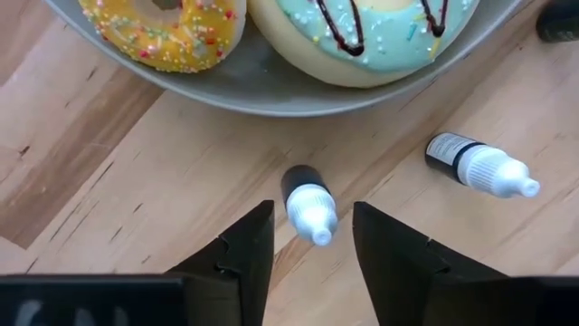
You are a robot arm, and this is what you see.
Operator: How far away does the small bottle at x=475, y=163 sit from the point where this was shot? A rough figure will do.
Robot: 108 millimeters
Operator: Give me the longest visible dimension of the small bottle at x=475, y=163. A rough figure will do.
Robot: 48 millimeters
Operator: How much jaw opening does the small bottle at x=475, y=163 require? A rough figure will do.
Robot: 16 millimeters
